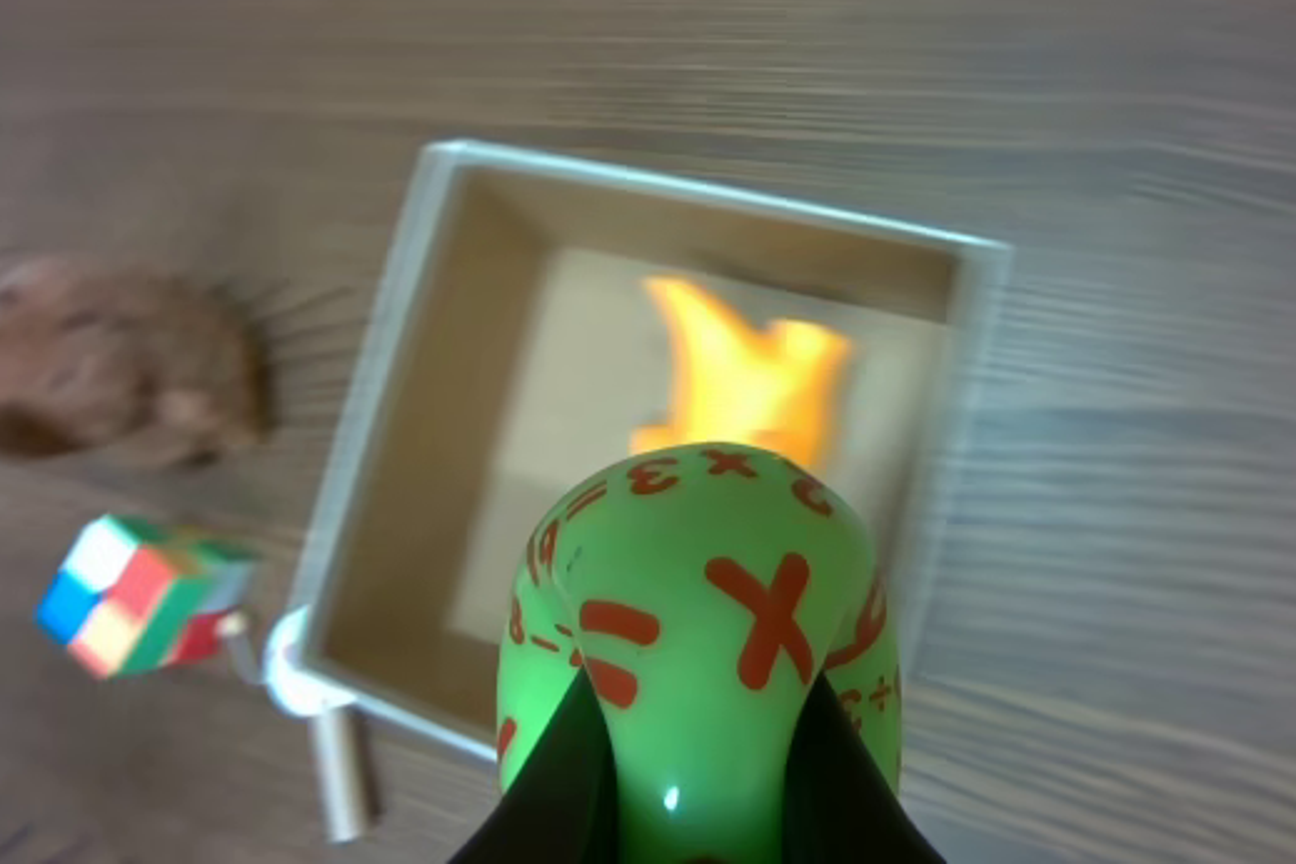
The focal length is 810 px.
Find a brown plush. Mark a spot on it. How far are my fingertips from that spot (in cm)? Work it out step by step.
Where the fingertips would meet: at (697, 708), depth ≈ 9.5 cm
Brown plush: at (103, 360), depth ≈ 31.7 cm
Forward = object depth - fingertip depth = 31.7 - 9.5 = 22.2 cm
Right of the fingertips ≈ -23.5 cm
Down from the fingertips ≈ -5.5 cm
Distance = √(forward² + right² + down²) = √(22.2² + (-23.5)² + (-5.5)²) = 32.8 cm
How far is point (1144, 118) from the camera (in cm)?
32.7
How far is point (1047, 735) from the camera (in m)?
0.303
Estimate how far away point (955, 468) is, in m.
0.324
